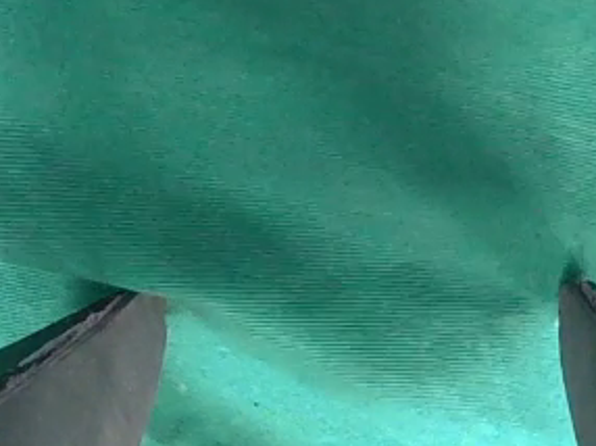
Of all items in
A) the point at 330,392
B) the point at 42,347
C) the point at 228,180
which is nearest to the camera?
the point at 42,347

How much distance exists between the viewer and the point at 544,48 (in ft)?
0.38

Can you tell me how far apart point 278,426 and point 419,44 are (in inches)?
3.60

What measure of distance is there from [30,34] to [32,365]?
0.150ft

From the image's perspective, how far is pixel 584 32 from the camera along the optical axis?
11.4cm

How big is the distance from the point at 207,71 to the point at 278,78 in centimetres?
1.0

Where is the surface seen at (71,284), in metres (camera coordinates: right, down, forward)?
(-0.038, 0.010, 0.146)

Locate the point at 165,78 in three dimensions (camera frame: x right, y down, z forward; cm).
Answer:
(-1.9, -2.1, 12.2)

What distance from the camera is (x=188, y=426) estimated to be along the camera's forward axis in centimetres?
17.5

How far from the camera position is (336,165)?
0.13 meters

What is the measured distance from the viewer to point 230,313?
147mm

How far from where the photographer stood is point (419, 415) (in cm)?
16.1

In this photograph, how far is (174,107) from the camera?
0.12 metres

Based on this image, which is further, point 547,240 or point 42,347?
point 547,240

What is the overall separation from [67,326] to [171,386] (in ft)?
0.16

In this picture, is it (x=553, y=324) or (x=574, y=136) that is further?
(x=553, y=324)

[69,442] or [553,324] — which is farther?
[553,324]

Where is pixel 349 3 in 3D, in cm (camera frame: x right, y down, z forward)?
(0.7, -3.0, 11.2)

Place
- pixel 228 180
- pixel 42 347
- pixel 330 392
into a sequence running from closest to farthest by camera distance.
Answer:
pixel 42 347 → pixel 228 180 → pixel 330 392

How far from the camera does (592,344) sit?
123mm

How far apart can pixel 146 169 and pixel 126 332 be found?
2.6cm

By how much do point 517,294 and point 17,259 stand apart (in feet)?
0.29

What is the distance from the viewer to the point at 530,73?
118 millimetres
